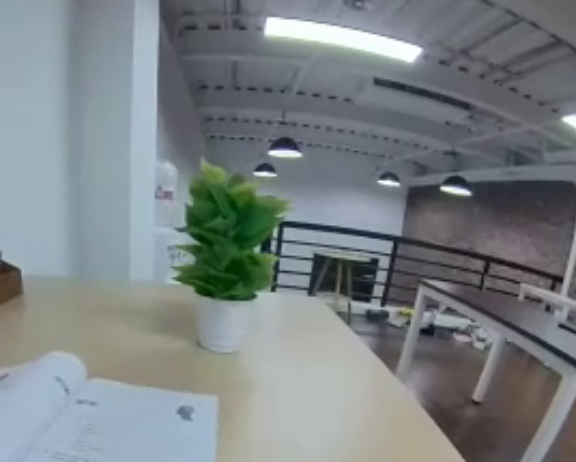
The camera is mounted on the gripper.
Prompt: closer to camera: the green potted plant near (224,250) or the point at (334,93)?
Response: green potted plant near (224,250)

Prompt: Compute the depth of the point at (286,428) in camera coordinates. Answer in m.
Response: 0.33

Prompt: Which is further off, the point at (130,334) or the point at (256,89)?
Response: point at (256,89)

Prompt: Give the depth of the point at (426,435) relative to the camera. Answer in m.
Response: 0.38

